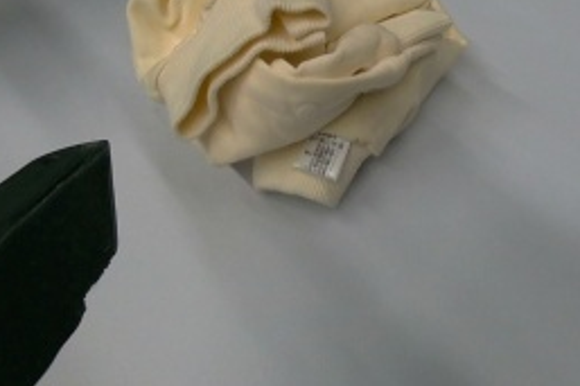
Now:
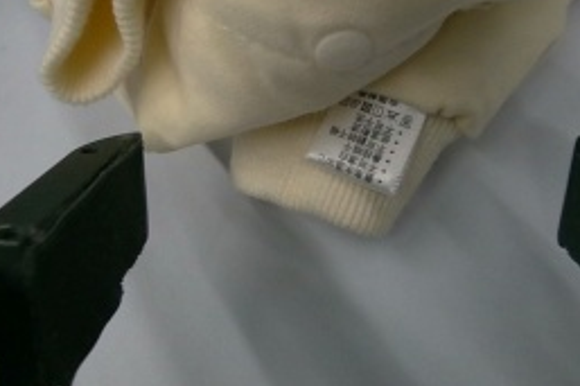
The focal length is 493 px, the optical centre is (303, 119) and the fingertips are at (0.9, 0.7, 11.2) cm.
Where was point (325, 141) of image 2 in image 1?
[302, 157]
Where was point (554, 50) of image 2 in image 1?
[423, 110]
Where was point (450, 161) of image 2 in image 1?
[369, 169]
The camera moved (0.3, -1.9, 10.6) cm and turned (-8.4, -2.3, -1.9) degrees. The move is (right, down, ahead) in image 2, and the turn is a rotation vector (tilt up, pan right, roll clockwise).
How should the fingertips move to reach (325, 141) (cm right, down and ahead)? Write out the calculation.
Match in image 1: (302, 157)
Lens distortion: small
Without the rotation = (302, 157) rotated by (8.4, 2.3, 1.9) degrees = (322, 85)
Disparity in y = 85 - 141 = -56 px
Pixels from centre = 85 - 119 = -34 px
Depth = (focal length * move down - pixels from centre * move ahead) / disparity = (493 * (-1.9) - (-34) * 10.6) / (-56) = (-936.7 - (-360.4)) / (-56) = -576.3 / (-56) = 10.3 cm
Right of the camera = (x - centre x) * depth / focal length = (325 - 303) * 10.3 / 493 = 0.5 cm
Down from the camera = (y - centre y) * depth / focal length = (141 - 119) * 10.3 / 493 = 0.5 cm
From the fingertips = (right, down, depth) - fingertips = (0.5, 0.5, 10.3) - (0.9, 0.7, 11.2) = (-0.4, -0.2, -0.9) cm
Between the fingers? yes
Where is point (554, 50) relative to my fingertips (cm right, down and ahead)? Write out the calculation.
Match in image 1: (423, 110)
Lens distortion: small
Without the rotation = (423, 110) rotated by (8.4, 2.3, 1.9) degrees = (447, 41)
Disparity in x = 447 - 554 = -107 px
Pixels from centre = 447 - 303 = 144 px
Depth = (focal length * move right - pixels from centre * move ahead) / disparity = (493 * 0.3 - 144 * 10.6) / (-107) = (147.9 - 1526.4) / (-107) = -1378.5 / (-107) = 12.9 cm
Right of the camera = (x - centre x) * depth / focal length = (554 - 303) * 12.9 / 493 = 6.6 cm
Down from the camera = (y - centre y) * depth / focal length = (50 - 119) * 12.9 / 493 = -1.8 cm
From the fingertips = (right, down, depth) - fingertips = (6.6, -1.8, 12.9) - (0.9, 0.7, 11.2) = (5.7, -2.5, 1.7) cm
Between the fingers? no
